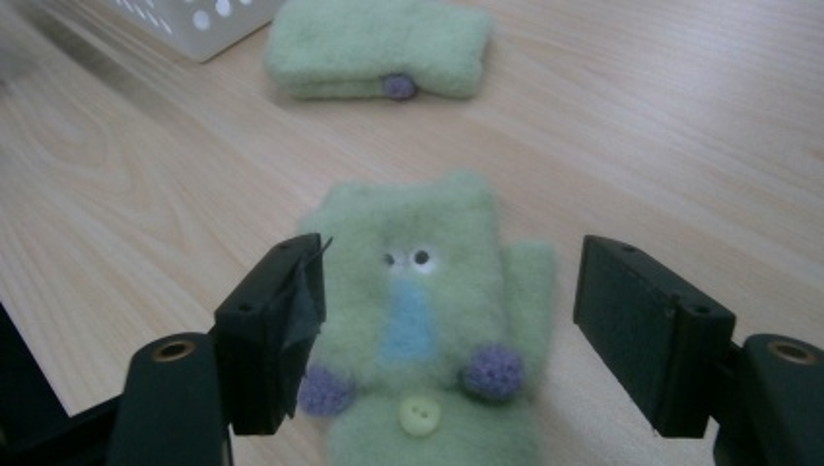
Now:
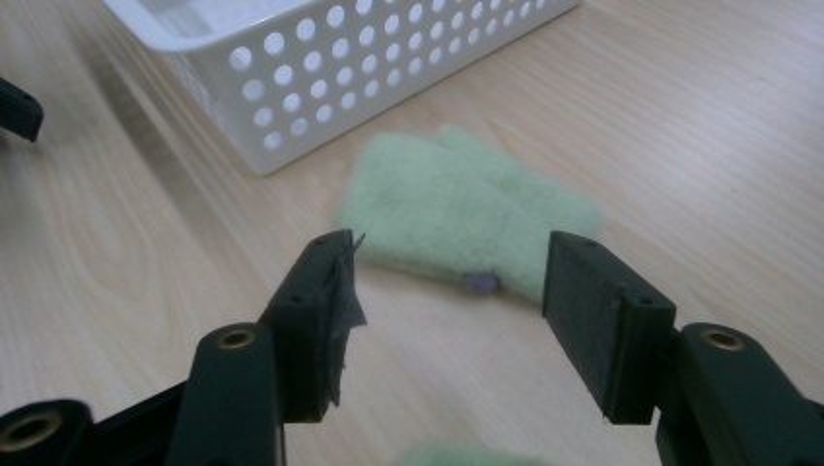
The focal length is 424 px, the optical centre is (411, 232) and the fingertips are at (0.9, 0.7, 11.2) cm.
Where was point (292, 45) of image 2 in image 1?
out of view
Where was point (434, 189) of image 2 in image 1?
[346, 22]
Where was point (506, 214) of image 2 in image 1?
[409, 27]
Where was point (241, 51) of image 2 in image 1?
out of view
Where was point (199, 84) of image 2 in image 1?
out of view
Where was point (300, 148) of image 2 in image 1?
[232, 35]
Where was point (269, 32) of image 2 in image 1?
out of view
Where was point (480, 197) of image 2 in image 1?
[385, 18]
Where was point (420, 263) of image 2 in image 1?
[342, 78]
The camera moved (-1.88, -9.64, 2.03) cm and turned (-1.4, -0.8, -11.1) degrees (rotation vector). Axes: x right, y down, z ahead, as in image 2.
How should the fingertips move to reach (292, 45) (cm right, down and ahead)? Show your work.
Match in image 1: out of view, so can't triangulate
Depth ≈ 17.4 cm
Right of the camera = (x - centre x) · depth / focal length = (292 - 411) · 17.4 / 424 = -4.9 cm
Down from the camera = (y - centre y) · depth / focal length = (45 - 232) · 17.4 / 424 = -7.7 cm
From the fingertips = (right, down, depth) - fingertips = (-4.9, -7.7, 17.4) - (0.9, 0.7, 11.2) = (-5.8, -8.4, 6.2) cm
If I closed now, would that point be between the fingertips? no
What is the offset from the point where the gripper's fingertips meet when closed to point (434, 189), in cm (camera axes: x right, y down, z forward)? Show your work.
Match in image 1: (346, 22)
Lens distortion: small
Corrected for the turn = (346, 22) rotated by (1.4, 0.8, 11.1) degrees = (394, 1)
Parallax in y = 1 - 189 = -188 px
Pixels from centre = 1 - 232 = -231 px
Depth = (focal length · move down - pixels from centre · move ahead) / parallax = (424 · (-9.64) - (-231) · 2.03) / (-188) = (-4087.36 - (-468.93)) / (-188) = -3618.43 / (-188) = 19.2 cm
Right of the camera = (x - centre x) · depth / focal length = (434 - 411) · 19.2 / 424 = 1.0 cm
Down from the camera = (y - centre y) · depth / focal length = (189 - 232) · 19.2 / 424 = -1.9 cm
From the fingertips = (right, down, depth) - fingertips = (1.0, -1.9, 19.2) - (0.9, 0.7, 11.2) = (0.1, -2.6, 8.0) cm
If I closed now, would that point be between the fingertips? no
